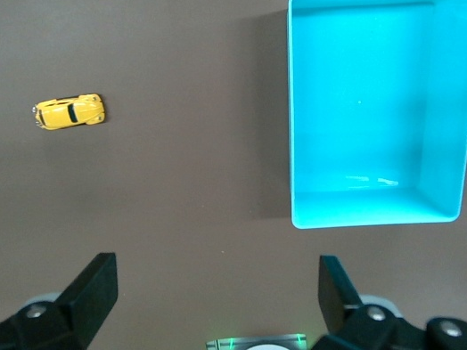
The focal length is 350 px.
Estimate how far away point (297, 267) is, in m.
0.626
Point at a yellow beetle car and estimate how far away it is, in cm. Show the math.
Location: (60, 113)
Edges: (35, 116), (103, 107)
Size in pixels = sqrt((103 - 35)^2 + (116 - 107)^2) = 69 px
Physical size: about 10.7 cm
Depth = focal length * physical size / size in pixels = 350 * 10.7 / 69 = 54.3 cm
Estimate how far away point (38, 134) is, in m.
0.568
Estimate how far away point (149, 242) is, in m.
0.615
